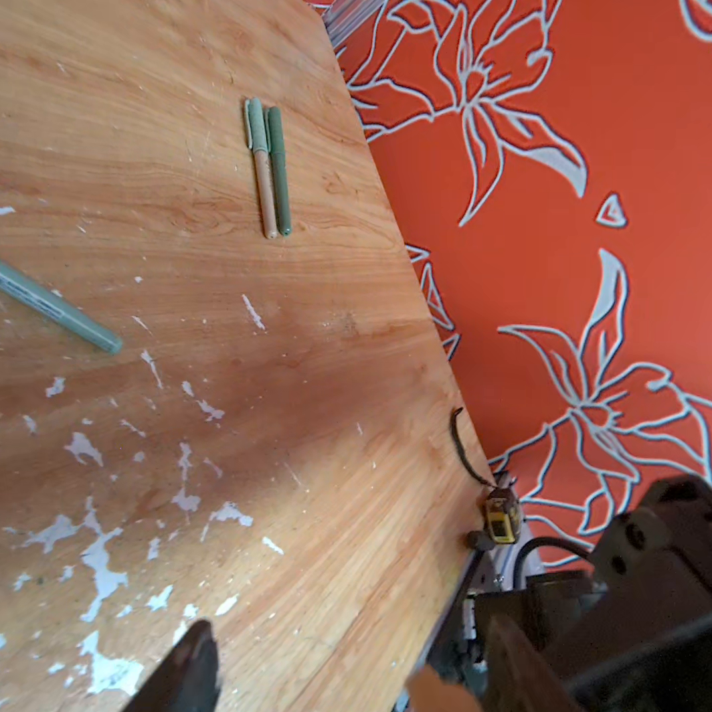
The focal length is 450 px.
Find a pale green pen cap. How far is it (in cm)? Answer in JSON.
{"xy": [259, 143], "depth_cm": 40.2}
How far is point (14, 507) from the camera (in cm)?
18.2
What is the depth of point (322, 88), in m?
0.582
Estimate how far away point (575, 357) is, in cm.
65.3
